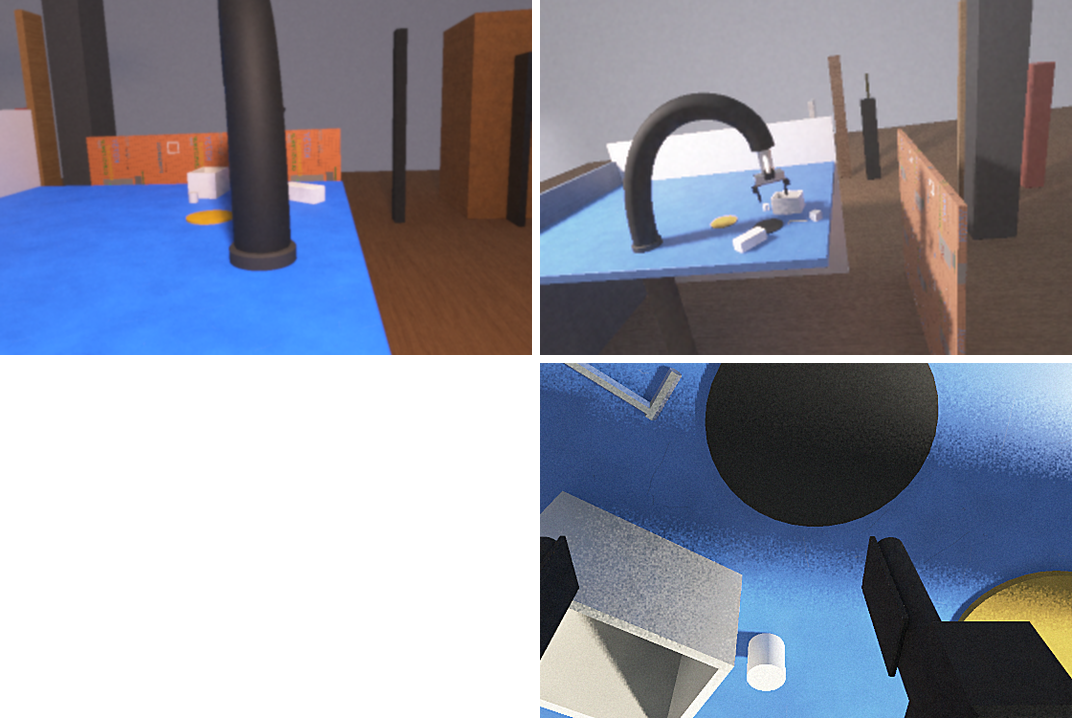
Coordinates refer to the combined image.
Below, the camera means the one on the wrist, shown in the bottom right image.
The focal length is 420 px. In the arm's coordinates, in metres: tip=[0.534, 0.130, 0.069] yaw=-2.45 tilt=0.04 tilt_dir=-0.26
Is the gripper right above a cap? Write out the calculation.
Cap: at (766, 662)
Where the gripper would land: (739, 448)
Error right in the picture ≈ 0.013 m
Error up in the picture ≈ -0.116 m
Picture right, in the arm's axes = (cos(yaw), sin(yaw)) = (cos(-2.45), sin(-2.45)) = (-0.770, -0.638)
Picture up, in the arm's axes = (-sin(yaw), cos(yaw)) = (0.638, -0.770)
Move = error right · picture right + error up · picture up = 0.013 · (-0.770, -0.638) + (-0.116) · (0.638, -0.770) = (-0.084, 0.081) m
New position = tip + move = (0.534, 0.130) + (-0.084, 0.081) = (0.450, 0.211) m
Distance to move = √((-0.084)² + 0.081²) = 0.117 m
Lined up (within 0.02 m)? 0.117 ≥ 0.02, so no
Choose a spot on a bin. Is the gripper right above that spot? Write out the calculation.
Bin: at (636, 601)
Where the gripper would land: (739, 448)
Error right in the picture ≈ -0.041 m
Error up in the picture ≈ -0.051 m
Picture right, in the arm's axes = (cos(yaw), sin(yaw)) = (cos(-2.45), sin(-2.45)) = (-0.770, -0.638)
Picture up, in the arm's axes = (-sin(yaw), cos(yaw)) = (0.638, -0.770)
Move = error right · picture right + error up · picture up = -0.041 · (-0.770, -0.638) + (-0.051) · (0.638, -0.770) = (-0.001, 0.065) m
New position = tip + move = (0.534, 0.130) + (-0.001, 0.065) = (0.533, 0.195) m
Distance to move = √((-0.001)² + 0.065²) = 0.065 m
Lined up (within 0.02 m)? 0.065 ≥ 0.02, so no
